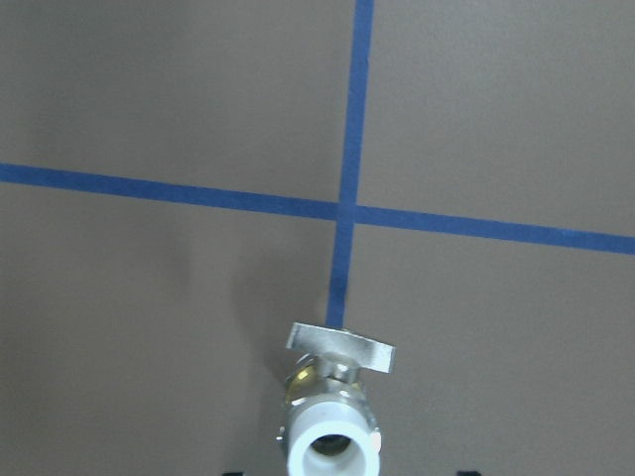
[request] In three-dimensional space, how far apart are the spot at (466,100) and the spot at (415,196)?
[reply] 6.0 centimetres
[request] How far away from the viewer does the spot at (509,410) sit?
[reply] 26.1 centimetres
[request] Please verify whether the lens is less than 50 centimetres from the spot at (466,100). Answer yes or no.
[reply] Yes
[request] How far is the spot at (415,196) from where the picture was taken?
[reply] 25.4 centimetres
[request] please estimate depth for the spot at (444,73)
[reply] 25.1 centimetres
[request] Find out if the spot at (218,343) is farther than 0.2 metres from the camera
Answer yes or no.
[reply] Yes
